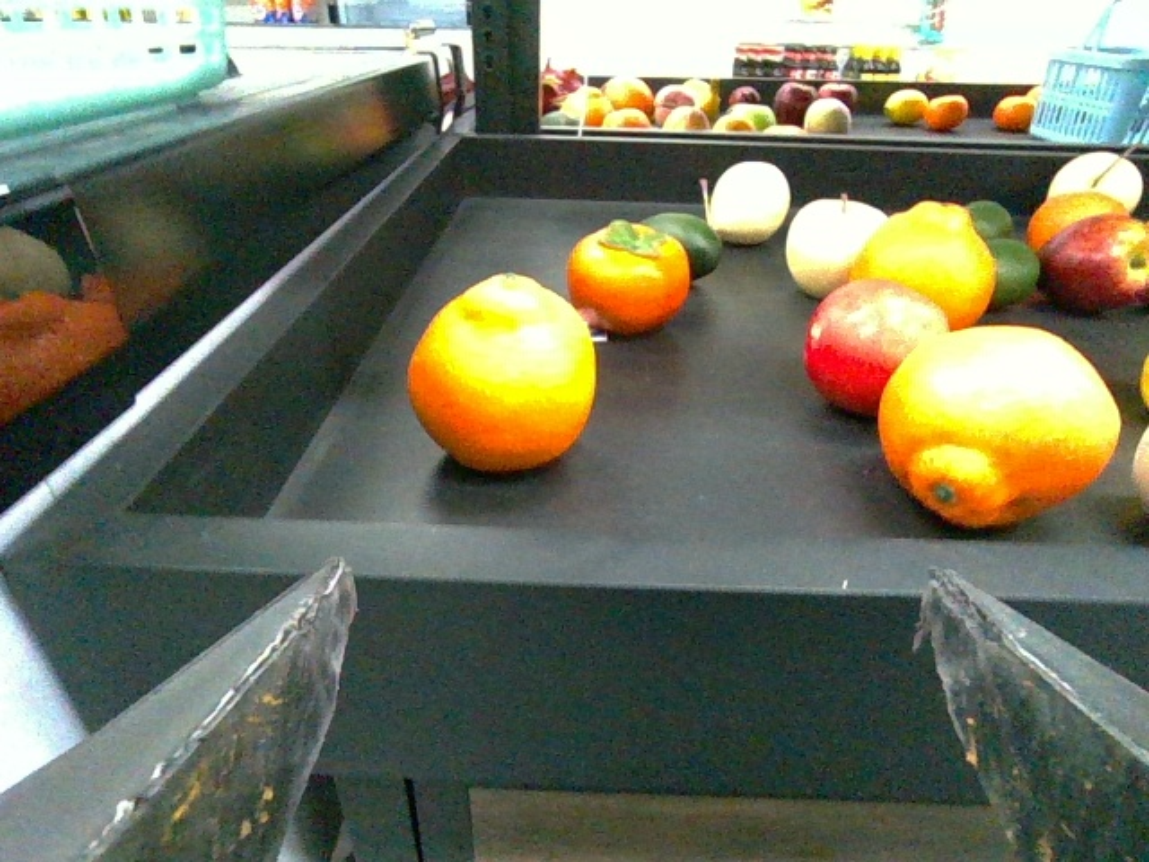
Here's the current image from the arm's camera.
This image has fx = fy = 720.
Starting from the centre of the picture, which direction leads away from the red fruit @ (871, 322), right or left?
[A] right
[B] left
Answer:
B
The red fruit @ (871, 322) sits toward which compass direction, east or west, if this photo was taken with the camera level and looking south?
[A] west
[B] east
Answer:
A
